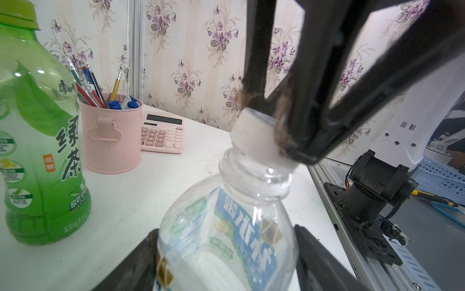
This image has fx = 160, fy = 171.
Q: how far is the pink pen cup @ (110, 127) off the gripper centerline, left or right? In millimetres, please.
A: 190 left
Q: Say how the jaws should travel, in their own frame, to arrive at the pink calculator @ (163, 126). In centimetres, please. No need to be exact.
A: 19 left, 8 down and 37 forward
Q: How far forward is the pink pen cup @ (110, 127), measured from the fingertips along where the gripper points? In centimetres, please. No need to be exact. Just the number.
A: 18
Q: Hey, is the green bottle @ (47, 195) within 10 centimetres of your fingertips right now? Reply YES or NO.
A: NO.
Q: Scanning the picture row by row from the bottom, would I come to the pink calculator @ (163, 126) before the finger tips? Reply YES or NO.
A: NO.
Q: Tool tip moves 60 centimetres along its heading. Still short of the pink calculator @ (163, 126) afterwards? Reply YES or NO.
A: NO.
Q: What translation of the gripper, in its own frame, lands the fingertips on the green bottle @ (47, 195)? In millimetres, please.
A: 182 left, 28 down and 61 forward
